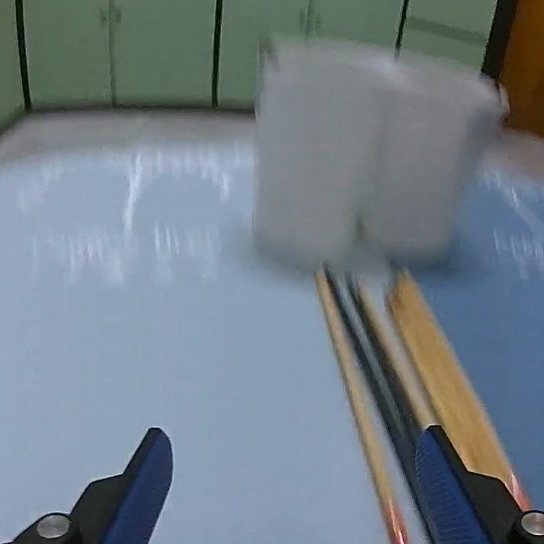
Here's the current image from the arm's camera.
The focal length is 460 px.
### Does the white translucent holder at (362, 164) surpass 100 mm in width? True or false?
false

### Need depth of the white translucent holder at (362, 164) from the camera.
10.2 in

